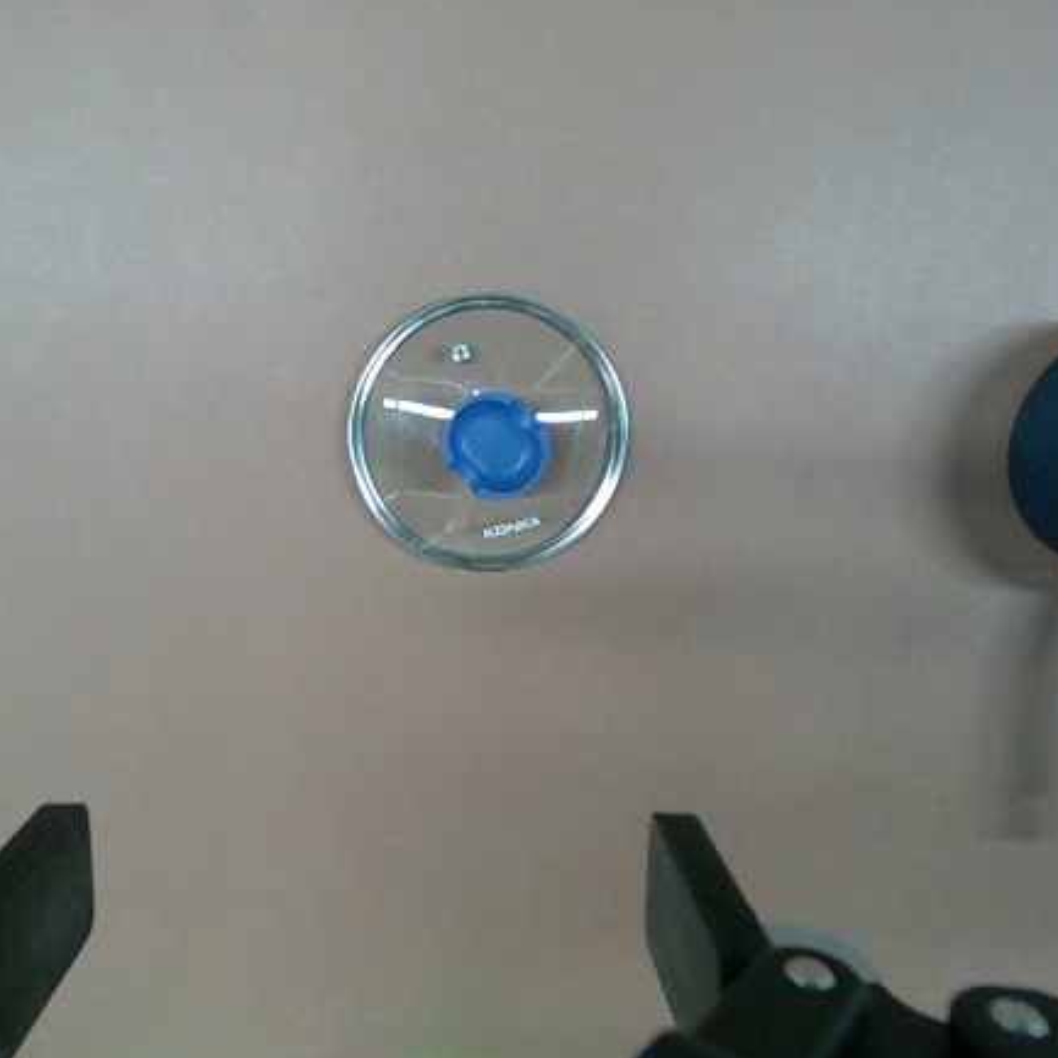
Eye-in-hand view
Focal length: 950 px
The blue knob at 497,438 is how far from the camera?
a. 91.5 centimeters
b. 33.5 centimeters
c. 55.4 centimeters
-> c. 55.4 centimeters
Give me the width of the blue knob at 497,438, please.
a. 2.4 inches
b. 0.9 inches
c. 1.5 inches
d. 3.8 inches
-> a. 2.4 inches
